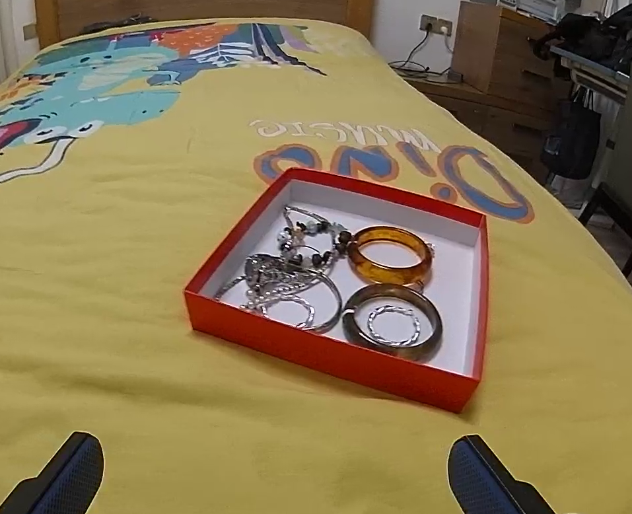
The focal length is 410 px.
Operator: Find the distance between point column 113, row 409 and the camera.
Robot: 8.5 in
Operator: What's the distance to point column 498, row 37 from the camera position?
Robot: 56.5 in
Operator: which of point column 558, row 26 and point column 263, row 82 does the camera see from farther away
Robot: point column 558, row 26
